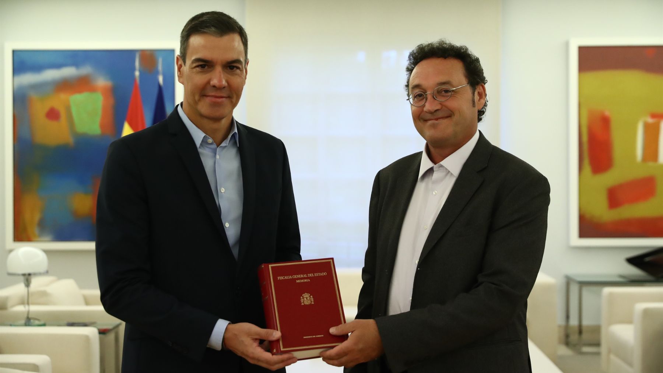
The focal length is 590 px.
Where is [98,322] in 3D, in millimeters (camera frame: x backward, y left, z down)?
(-4168, 1646, 956)

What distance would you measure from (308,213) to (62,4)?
316 cm

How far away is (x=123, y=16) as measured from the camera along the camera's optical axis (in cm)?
578

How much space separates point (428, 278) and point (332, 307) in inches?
12.3

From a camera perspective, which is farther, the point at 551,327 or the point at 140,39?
the point at 140,39

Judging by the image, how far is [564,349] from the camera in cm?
546

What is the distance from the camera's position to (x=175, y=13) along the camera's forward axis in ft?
18.9

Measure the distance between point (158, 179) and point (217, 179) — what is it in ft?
0.61

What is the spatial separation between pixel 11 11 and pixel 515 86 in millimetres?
4991

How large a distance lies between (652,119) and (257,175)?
4.94 meters

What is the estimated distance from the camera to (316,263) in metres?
1.87

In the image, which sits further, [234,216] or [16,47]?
[16,47]

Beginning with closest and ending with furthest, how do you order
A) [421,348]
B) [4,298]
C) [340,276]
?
[421,348], [4,298], [340,276]

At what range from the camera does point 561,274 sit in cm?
571

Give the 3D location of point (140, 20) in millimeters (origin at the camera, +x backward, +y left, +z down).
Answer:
(-5781, 1872, -1625)

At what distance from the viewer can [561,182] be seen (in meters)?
5.72

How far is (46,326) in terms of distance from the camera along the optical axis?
3879 mm

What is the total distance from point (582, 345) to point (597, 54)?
2.76 m

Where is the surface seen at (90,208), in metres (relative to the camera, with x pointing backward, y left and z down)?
(-5.78, 2.36, 0.22)

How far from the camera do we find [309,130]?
226 inches

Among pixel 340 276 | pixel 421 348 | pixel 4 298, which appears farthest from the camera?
pixel 340 276

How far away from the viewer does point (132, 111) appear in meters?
5.72

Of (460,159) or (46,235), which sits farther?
(46,235)
